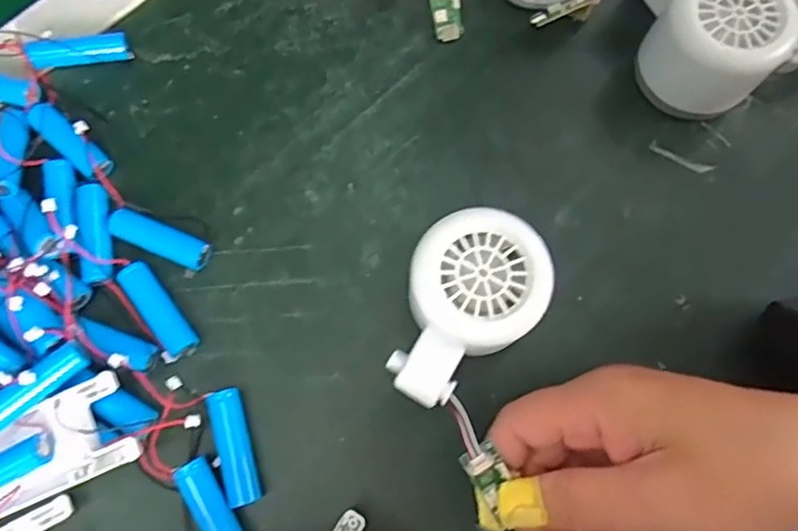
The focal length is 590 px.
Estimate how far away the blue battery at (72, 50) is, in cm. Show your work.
Endpoints: (27, 57), (129, 45)
Physical span ≈ 5.6 cm
Apparent span = √((129 − 27)² + (57 − 45)²) = 103 px
Distance from the camera = focal length × physical span / apparent span = 590 × 5.6 / 103 = 32.1 cm
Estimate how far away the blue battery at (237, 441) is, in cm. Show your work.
Endpoints: (219, 390), (247, 505)
Physical span ≈ 5.4 cm
Apparent span = √((247 − 219)² + (505 − 390)²) = 118 px
Distance from the camera = focal length × physical span / apparent span = 590 × 5.4 / 118 = 27.0 cm
